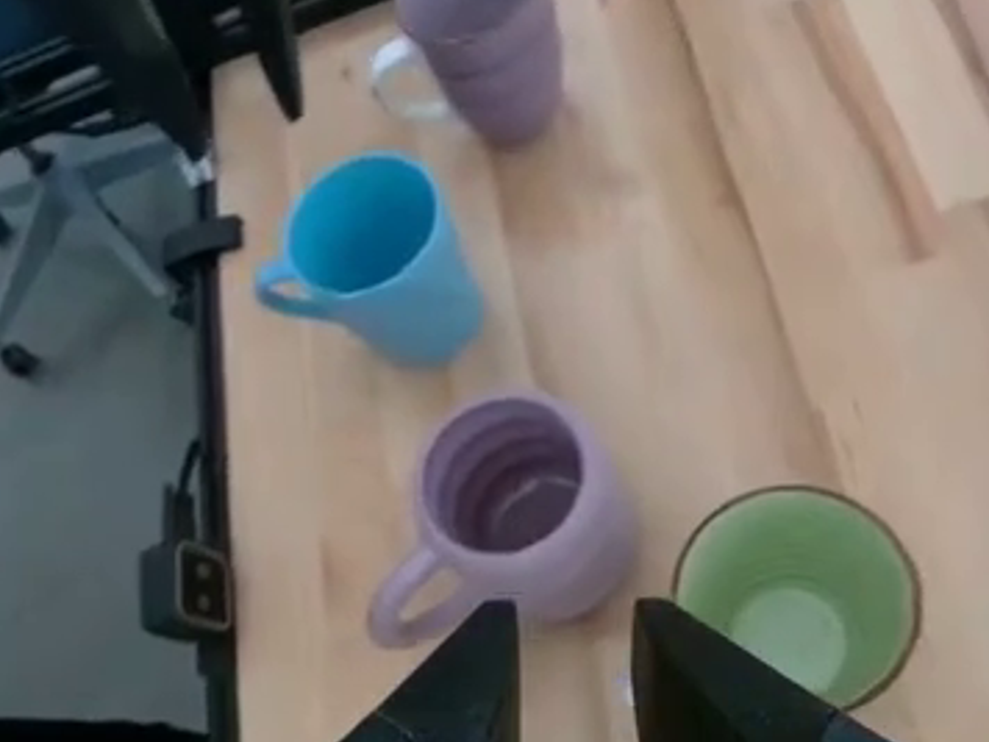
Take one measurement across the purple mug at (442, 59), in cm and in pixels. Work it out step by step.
True size ~ 11.0 cm
Opposite edges: (373, 59), (562, 59)
Size in pixels = 562 - 373 = 189 px
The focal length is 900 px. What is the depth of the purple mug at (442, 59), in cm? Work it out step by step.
Depth = focal length * true size / size in pixels = 900 * 11.0 / 189 = 52.4 cm
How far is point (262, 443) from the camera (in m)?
0.554
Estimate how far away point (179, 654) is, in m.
1.474
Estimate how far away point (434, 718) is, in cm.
7.4
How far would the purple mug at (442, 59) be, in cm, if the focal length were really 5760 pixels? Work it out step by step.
Depth = focal length * true size / size in pixels = 5760 * 11.0 / 189 = 335.2 cm
